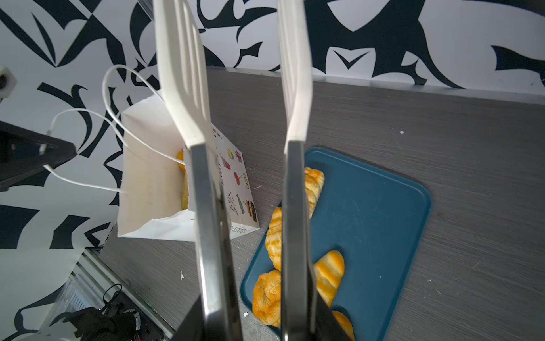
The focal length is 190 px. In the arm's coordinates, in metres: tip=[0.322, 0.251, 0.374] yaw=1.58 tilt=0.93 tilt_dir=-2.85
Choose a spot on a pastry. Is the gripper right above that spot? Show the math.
Pastry: pixel (265, 306)
Spot straight below the gripper: (316, 265)
Gap right in the image ≈ -0.099 m
Gap up in the image ≈ -0.065 m
Image right, in the arm's axes = (cos(yaw), sin(yaw)) = (cos(1.58), sin(1.58)) = (-0.009, 1.000)
Image up, in the arm's axes = (-sin(yaw), cos(yaw)) = (-1.000, -0.009)
Move = gap right × image right + gap up × image up = -0.099 × (-0.009, 1.000) + (-0.065) × (-1.000, -0.009) = (0.066, -0.098) m
Target = tip + move = (0.322, 0.251) + (0.066, -0.098) = (0.388, 0.153) m
Distance to move = √(0.066² + (-0.098)²) = 0.118 m
Lined up (within 0.02 m)? 0.118 ≥ 0.02, so no
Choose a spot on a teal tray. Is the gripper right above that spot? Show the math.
Teal tray: pixel (368, 222)
Spot straight below the gripper: (316, 265)
Gap right in the image ≈ 0.113 m
Gap up in the image ≈ 0.076 m
Image right, in the arm's axes = (cos(yaw), sin(yaw)) = (cos(1.58), sin(1.58)) = (-0.009, 1.000)
Image up, in the arm's axes = (-sin(yaw), cos(yaw)) = (-1.000, -0.009)
Move = gap right × image right + gap up × image up = 0.113 × (-0.009, 1.000) + 0.076 × (-1.000, -0.009) = (-0.077, 0.112) m
Target = tip + move = (0.322, 0.251) + (-0.077, 0.112) = (0.245, 0.363) m
Distance to move = √((-0.077)² + 0.112²) = 0.136 m
Lined up (within 0.02 m)? 0.136 ≥ 0.02, so no
